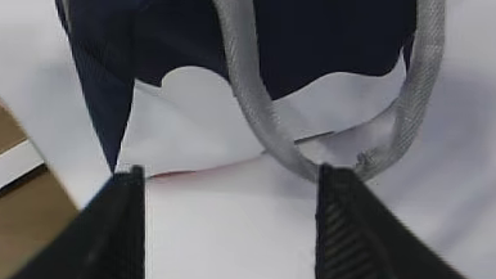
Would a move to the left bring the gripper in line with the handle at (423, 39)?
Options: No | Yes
No
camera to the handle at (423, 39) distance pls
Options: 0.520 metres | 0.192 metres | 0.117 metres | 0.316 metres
0.316 metres
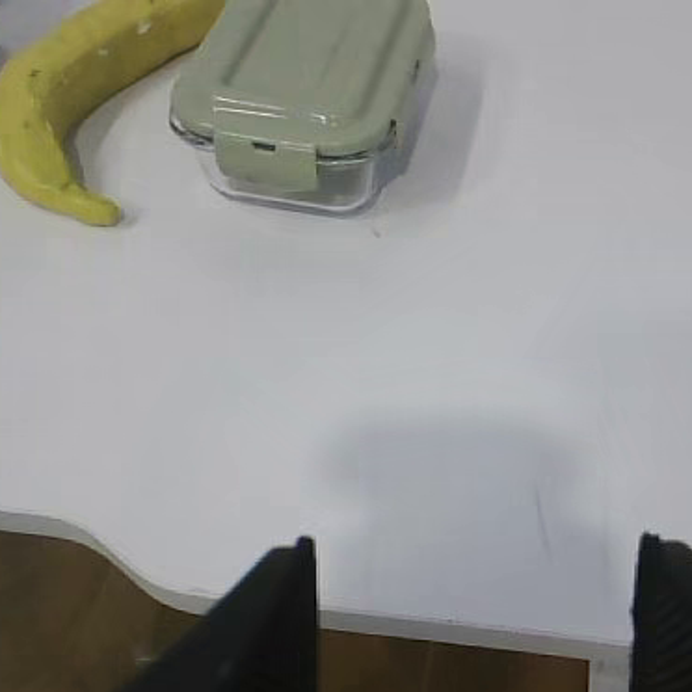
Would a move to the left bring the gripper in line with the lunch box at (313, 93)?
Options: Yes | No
Yes
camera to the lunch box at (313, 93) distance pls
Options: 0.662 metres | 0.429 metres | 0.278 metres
0.429 metres
